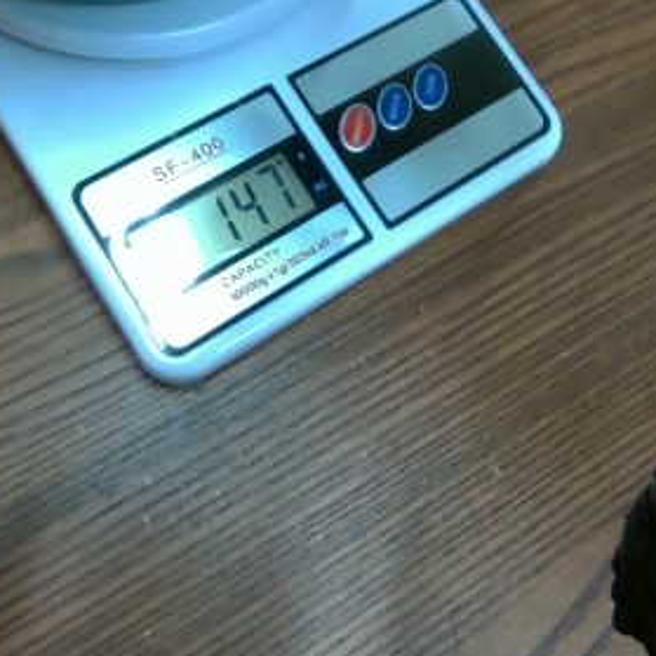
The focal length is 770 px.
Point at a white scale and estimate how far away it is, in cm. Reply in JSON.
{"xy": [264, 123], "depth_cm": 22.6}
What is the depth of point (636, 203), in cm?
25.3
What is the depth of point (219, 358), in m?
0.21
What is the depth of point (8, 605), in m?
0.19
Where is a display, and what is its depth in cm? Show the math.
Location: (196, 236)
Opposite edges: (153, 260), (295, 177)
Size in the image = √((295 - 153)² + (260 - 177)²) = 164 px
True size ≈ 4.8 cm
Depth = focal length · true size / size in the image = 770 · 4.8 / 164 = 22.5 cm
